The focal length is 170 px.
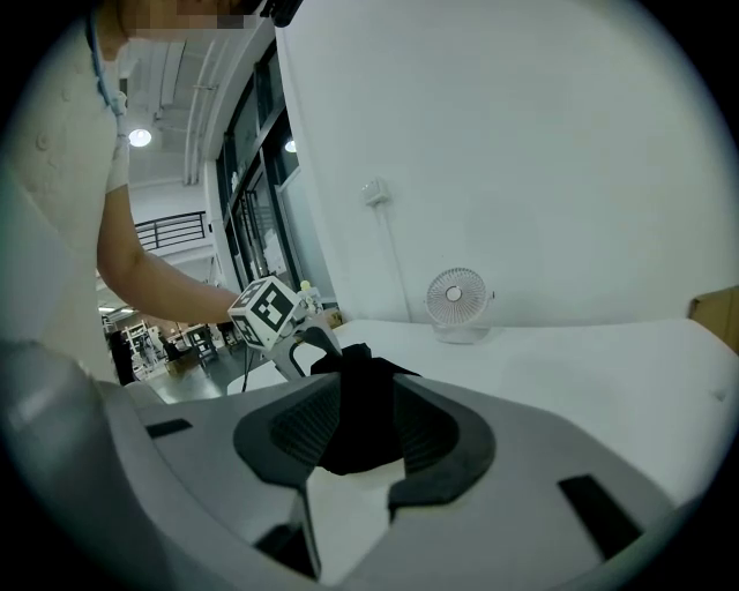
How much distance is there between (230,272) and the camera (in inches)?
125.93

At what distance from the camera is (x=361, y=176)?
61.1cm

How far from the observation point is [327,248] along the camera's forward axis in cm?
82.4

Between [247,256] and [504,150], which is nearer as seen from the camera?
[504,150]

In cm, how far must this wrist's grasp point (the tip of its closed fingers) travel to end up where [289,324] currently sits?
18.3

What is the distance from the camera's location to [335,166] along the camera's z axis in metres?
0.668

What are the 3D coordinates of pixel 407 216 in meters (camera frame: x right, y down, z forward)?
(0.135, -0.256, 0.560)

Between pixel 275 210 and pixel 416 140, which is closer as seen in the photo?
pixel 416 140

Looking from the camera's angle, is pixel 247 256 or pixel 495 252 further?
pixel 247 256

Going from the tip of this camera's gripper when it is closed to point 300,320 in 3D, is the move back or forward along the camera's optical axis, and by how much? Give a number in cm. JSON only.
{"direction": "forward", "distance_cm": 15.8}

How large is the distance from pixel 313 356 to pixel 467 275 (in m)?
0.512

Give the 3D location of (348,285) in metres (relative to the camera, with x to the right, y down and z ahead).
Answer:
(-0.091, -0.027, 0.820)

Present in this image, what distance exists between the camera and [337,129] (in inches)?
23.54

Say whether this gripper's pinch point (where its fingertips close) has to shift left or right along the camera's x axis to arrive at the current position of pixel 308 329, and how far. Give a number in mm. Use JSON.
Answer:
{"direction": "left", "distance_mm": 97}

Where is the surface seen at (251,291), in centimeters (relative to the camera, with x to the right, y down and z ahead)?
(-16.1, 0.0, 21.6)

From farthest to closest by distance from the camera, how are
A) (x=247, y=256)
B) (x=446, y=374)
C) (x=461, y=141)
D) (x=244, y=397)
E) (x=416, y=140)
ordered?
(x=247, y=256) > (x=416, y=140) > (x=461, y=141) > (x=446, y=374) > (x=244, y=397)

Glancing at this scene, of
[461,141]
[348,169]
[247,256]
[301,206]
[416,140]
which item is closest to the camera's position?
[461,141]

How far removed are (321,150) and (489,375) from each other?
1.019 metres

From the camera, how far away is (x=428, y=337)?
1.542 feet

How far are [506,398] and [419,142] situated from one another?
0.685m

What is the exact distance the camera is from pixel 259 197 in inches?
73.79

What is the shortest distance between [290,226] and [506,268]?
5.827 ft

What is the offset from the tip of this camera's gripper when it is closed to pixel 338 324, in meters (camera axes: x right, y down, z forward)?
(-0.135, 0.114, 0.746)

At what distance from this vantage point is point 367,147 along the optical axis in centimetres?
55.3

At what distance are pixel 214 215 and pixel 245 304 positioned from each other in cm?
461.8

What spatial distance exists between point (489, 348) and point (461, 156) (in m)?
0.521

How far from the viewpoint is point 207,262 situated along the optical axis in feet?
11.433
